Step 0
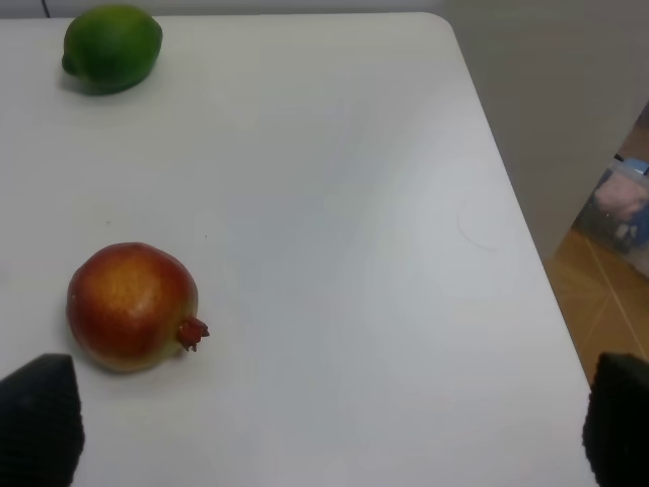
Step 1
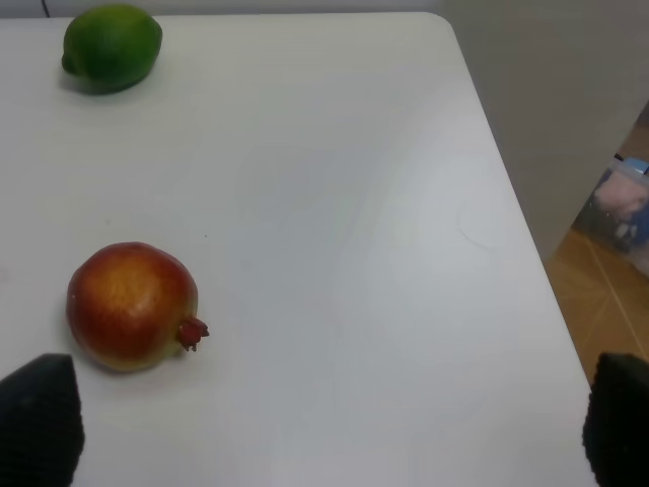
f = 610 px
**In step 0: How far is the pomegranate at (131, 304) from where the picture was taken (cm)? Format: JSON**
{"value_cm": 34}

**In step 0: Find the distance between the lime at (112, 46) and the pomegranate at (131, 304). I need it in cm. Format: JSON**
{"value_cm": 26}

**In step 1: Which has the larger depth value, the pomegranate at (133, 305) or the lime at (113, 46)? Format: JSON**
{"value": "lime"}

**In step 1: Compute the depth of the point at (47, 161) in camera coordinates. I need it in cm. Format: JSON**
{"value_cm": 51}

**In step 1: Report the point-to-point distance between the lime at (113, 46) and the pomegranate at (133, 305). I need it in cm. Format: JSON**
{"value_cm": 26}

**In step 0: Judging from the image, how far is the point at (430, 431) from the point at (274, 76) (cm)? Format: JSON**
{"value_cm": 36}

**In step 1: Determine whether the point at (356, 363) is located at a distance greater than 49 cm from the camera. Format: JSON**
{"value": false}

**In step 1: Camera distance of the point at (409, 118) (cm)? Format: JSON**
{"value_cm": 53}

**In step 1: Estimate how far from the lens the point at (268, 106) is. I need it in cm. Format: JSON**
{"value_cm": 54}

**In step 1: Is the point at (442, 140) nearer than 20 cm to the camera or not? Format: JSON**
{"value": false}

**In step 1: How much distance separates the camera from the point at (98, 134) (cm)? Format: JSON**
{"value_cm": 53}

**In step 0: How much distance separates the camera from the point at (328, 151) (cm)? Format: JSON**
{"value_cm": 50}

